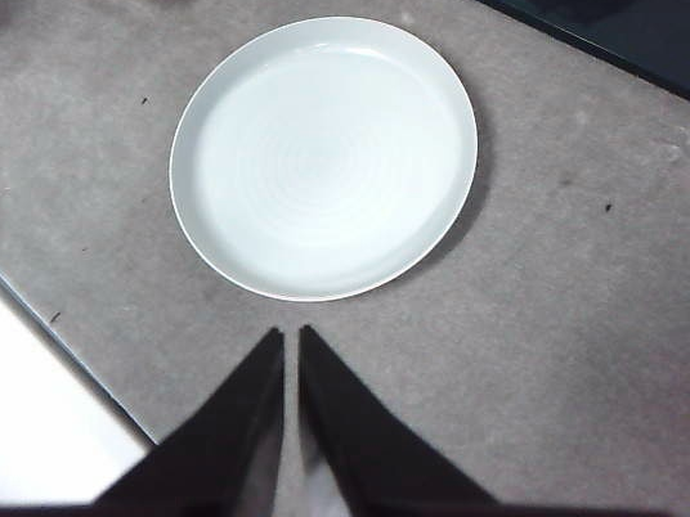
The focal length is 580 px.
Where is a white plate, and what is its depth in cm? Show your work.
Location: (322, 160)
Edge pixels: (170, 159), (475, 159)
Apparent span = 475 - 170 = 305 px
True span ≈ 18.5 cm
Distance from the camera = focal length × true span / apparent span = 580 × 18.5 / 305 = 35.2 cm
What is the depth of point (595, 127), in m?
0.326
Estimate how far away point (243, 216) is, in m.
0.357
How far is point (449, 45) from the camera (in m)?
0.367
